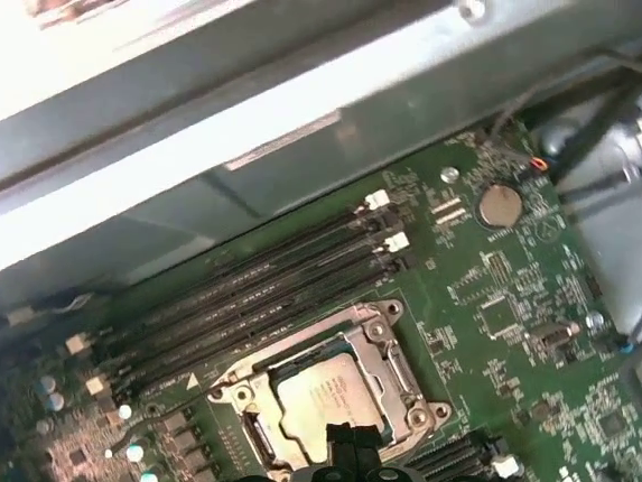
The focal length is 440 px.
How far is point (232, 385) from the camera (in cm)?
21.2
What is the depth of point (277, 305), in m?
0.22
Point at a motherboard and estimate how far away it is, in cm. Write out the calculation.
Pixel: (422, 303)
Endpoints: (40, 331), (614, 332)
Size in the image = √((614 − 40)² + (332 − 331)²) = 574 px
Actual size ≈ 28.6 cm
Distance = focal length × actual size / size in the image = 440 × 28.6 / 574 = 21.9 cm
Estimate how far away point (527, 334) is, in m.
0.22
